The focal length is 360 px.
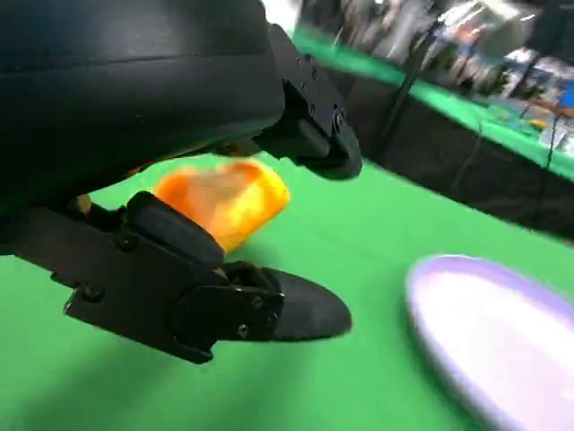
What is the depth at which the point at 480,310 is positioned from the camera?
0.294 m

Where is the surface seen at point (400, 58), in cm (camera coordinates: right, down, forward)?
(38.1, -55.8, 123.5)

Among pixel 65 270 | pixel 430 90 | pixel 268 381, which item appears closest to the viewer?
pixel 65 270

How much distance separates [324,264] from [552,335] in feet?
0.653

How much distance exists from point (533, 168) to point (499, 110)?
35.8cm

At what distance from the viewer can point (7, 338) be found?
0.567ft

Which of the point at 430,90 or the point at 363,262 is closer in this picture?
the point at 363,262

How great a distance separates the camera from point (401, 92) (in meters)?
0.920

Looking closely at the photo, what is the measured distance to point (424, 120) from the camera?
3.028 ft

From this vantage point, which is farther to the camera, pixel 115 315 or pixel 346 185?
pixel 346 185

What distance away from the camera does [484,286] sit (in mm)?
327

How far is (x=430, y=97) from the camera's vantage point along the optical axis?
3.024 ft

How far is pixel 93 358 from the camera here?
175 mm

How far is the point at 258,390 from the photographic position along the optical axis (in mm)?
186

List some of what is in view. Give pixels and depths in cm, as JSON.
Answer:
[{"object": "plate", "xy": [503, 341], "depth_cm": 26.6}]

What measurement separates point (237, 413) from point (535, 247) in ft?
1.524

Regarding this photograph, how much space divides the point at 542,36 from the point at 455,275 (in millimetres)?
2384

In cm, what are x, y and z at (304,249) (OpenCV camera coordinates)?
(1.1, 2.8, 31.2)
